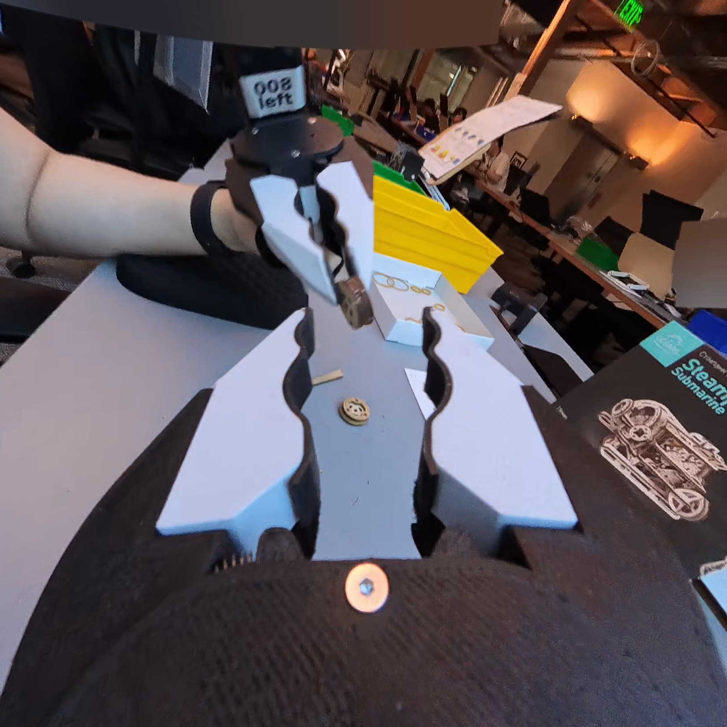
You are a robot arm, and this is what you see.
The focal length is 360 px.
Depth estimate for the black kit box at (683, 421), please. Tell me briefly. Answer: 13.2 inches, roughly.
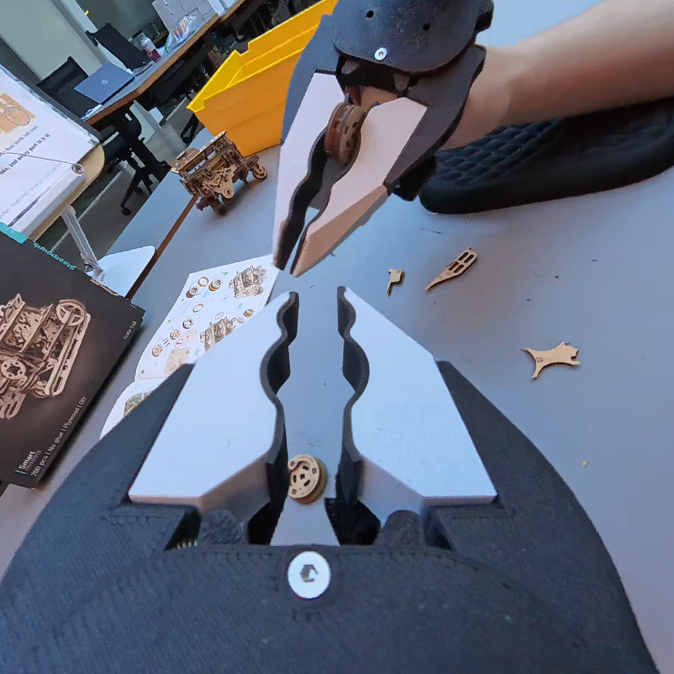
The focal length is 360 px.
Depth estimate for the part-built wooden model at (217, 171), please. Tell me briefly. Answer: 18.5 inches, roughly.
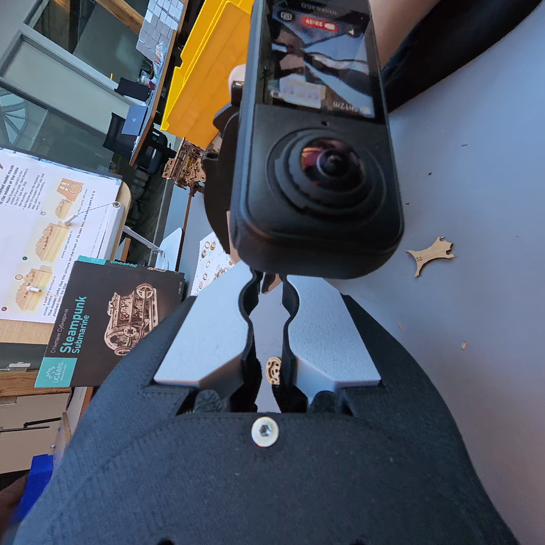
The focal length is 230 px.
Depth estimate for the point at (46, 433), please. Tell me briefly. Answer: 108.8 inches, roughly.
